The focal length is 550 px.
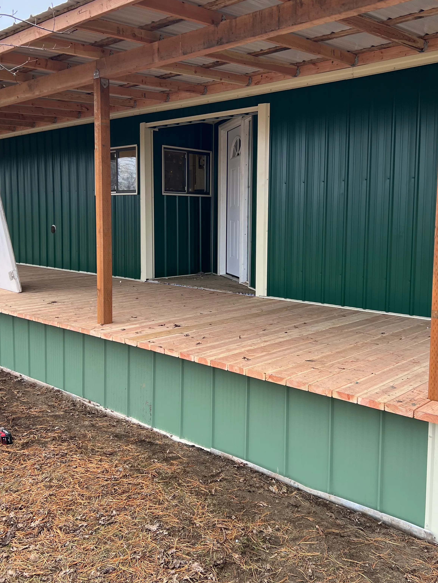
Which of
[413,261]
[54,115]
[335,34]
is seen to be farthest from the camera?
[54,115]

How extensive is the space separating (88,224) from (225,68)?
11.8 ft

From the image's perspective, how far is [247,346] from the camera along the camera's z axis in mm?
3730

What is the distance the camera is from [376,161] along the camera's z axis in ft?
15.7

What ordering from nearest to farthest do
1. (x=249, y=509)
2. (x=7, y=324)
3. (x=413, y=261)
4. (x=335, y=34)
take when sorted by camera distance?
(x=249, y=509)
(x=335, y=34)
(x=413, y=261)
(x=7, y=324)

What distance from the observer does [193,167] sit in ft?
24.3

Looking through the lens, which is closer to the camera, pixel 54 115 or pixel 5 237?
pixel 5 237

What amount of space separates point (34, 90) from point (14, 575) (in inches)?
162

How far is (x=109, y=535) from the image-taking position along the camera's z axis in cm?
277

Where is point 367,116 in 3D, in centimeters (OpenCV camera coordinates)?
(132, -155, 477)

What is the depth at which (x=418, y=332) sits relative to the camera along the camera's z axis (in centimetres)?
415

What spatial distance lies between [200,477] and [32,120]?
21.4ft

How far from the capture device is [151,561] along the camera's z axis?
8.41 feet

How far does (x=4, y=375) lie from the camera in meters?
5.57

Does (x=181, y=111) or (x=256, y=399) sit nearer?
(x=256, y=399)

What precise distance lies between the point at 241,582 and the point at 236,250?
16.4 ft

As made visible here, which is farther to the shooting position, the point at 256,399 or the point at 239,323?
the point at 239,323

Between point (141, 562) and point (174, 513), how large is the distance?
442 mm

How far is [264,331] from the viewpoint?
4.20 meters

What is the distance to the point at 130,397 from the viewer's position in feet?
14.2

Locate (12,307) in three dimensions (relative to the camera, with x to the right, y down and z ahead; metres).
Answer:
(-1.98, 0.15, 5.21)

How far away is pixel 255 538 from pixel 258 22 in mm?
2879

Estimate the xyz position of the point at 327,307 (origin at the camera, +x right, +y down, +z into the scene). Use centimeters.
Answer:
(103, 15, 521)
